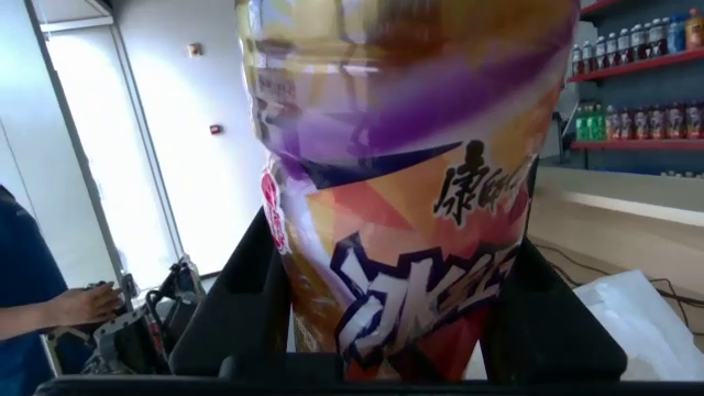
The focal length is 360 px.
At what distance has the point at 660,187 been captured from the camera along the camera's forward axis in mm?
504

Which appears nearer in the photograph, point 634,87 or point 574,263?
point 574,263

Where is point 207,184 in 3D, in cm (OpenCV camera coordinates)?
(-127.5, -13.4, 318.4)

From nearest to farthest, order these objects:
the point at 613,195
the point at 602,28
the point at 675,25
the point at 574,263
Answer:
1. the point at 613,195
2. the point at 574,263
3. the point at 675,25
4. the point at 602,28

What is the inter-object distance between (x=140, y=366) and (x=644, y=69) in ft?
8.436

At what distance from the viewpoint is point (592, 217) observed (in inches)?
27.24

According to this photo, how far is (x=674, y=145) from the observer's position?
5.666ft

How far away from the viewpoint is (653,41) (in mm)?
1776

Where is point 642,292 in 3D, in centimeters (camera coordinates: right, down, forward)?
(28.2, 8.9, 34.5)

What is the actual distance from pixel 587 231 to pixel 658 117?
1.571 m

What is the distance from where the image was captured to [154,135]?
3.008 meters

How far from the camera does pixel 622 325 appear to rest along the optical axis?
0.329 m

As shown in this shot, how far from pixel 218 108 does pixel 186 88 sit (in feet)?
0.970

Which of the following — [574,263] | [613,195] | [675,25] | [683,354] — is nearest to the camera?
[683,354]

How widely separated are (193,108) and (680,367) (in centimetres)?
335.1

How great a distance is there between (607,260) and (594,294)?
0.396 meters

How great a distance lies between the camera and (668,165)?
6.312 ft

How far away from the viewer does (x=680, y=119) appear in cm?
171.0

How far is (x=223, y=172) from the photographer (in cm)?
321.2

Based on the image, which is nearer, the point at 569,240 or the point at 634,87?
the point at 569,240

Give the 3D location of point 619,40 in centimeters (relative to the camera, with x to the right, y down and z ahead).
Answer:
(140.2, -83.3, 185.8)

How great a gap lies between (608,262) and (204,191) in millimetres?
3084

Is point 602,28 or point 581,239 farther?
point 602,28
